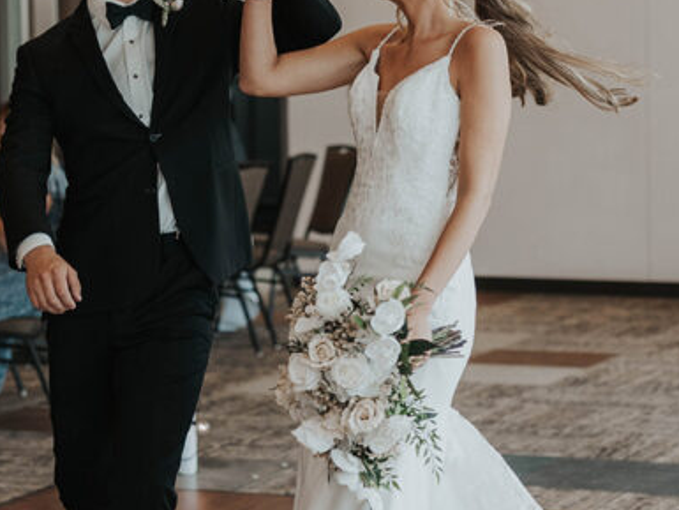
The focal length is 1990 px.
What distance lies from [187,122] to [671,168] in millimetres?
8438

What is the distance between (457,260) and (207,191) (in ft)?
2.07

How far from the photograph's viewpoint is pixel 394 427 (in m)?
3.40

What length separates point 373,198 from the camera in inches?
144

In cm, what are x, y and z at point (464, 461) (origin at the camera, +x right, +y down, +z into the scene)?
(23, 38, 370)

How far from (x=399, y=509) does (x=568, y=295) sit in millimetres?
8813

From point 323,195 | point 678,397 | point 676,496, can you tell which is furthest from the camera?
point 323,195

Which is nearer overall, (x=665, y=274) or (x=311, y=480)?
(x=311, y=480)

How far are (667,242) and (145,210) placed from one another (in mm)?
8572

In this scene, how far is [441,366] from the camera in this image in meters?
3.59

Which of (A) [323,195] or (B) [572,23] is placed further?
(B) [572,23]

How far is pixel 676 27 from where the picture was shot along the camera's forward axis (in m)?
11.9

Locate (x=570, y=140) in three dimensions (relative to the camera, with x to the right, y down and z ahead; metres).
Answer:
(1.41, -0.70, 12.22)

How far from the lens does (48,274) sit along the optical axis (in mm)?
3654

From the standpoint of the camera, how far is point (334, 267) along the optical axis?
11.4 ft

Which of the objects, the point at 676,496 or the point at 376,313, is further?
the point at 676,496

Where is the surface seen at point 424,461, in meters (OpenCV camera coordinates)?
(0.15, 0.37, 3.60)

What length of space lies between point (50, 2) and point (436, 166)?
10.1 metres

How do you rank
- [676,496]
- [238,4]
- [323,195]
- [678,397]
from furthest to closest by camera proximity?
[323,195], [678,397], [676,496], [238,4]

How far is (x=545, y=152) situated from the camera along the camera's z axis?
12.3 m

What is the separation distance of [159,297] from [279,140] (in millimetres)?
9126

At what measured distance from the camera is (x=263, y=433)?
7.65 m

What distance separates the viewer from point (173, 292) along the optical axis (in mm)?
3882
